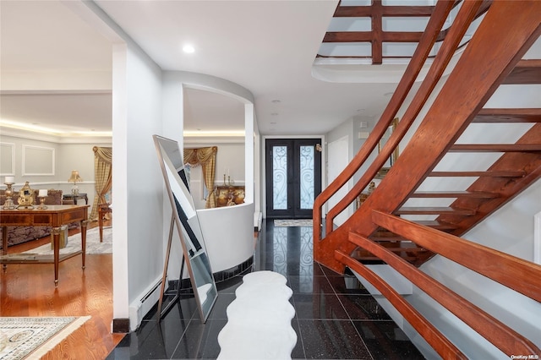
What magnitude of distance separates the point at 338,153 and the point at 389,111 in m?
3.57

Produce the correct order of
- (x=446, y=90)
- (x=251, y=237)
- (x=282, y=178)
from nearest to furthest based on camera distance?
(x=446, y=90), (x=251, y=237), (x=282, y=178)

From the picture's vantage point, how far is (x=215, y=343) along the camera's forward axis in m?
1.77

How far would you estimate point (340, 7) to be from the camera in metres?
2.90

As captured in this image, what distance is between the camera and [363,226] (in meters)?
2.40

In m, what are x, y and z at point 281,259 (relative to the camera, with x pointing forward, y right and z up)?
(3.63, 0.17, -1.16)

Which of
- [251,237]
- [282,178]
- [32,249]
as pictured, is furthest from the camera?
[282,178]

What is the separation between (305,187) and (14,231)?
20.0 feet

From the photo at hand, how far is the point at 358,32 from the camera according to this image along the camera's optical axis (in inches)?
114

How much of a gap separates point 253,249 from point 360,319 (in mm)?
1713

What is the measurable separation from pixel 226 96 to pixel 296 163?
4069 mm

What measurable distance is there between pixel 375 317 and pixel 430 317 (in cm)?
122

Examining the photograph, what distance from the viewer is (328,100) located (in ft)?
12.5

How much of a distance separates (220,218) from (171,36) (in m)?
1.81

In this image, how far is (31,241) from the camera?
4.54 meters

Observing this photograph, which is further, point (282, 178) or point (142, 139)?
point (282, 178)

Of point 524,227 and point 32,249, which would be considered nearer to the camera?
point 524,227

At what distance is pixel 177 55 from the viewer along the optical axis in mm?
2303

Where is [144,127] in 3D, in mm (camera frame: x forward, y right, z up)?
(2193, -1120, 468)

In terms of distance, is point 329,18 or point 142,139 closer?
point 329,18

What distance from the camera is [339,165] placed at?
18.4 ft

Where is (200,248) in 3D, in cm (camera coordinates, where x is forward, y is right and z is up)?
(241, -68, -67)

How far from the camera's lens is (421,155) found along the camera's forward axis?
1608mm
